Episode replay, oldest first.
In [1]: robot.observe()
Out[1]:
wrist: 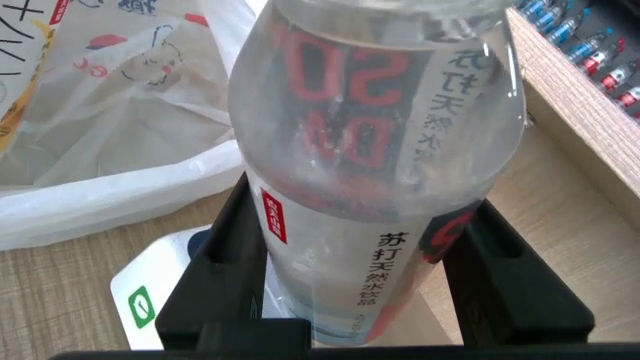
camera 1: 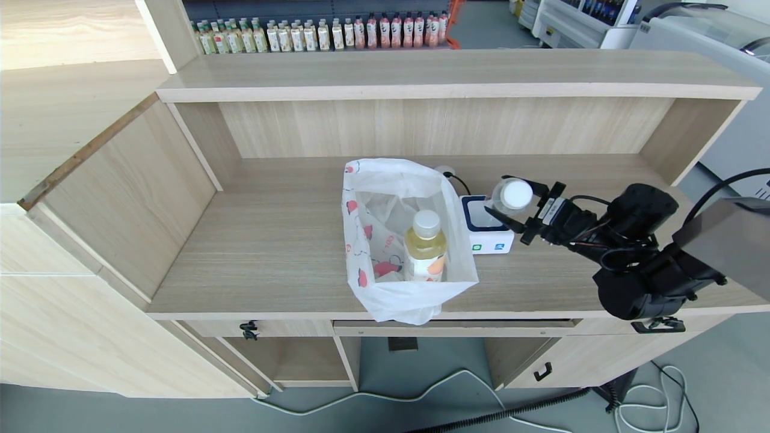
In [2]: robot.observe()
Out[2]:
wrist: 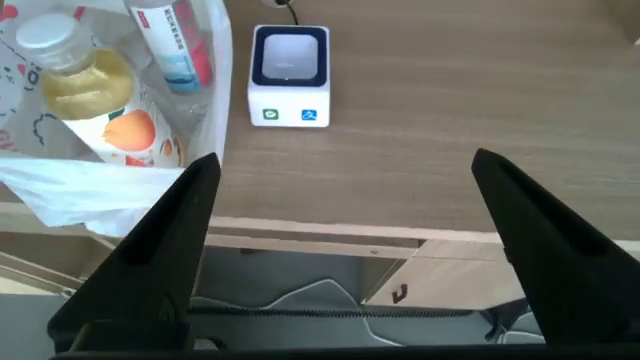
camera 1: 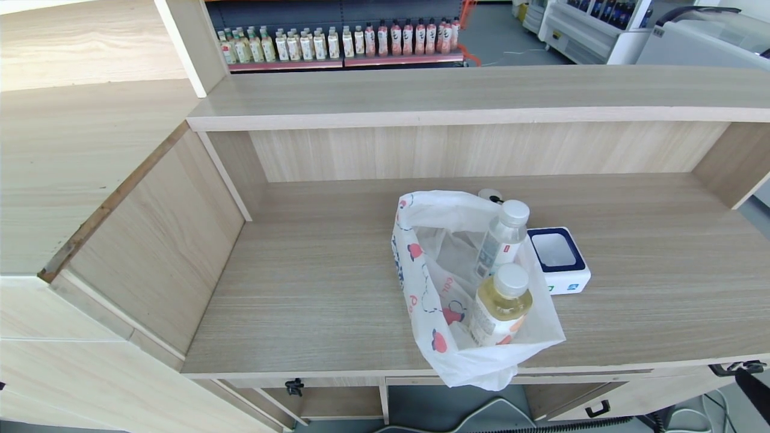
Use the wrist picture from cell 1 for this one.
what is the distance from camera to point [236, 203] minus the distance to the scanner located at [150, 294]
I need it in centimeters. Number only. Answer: -6.2
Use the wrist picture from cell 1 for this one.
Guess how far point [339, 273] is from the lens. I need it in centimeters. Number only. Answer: 8.1
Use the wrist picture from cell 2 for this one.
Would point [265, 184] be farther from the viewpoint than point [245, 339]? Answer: No.
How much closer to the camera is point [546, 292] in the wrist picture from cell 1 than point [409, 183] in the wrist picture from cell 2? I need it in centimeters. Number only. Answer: 32.7
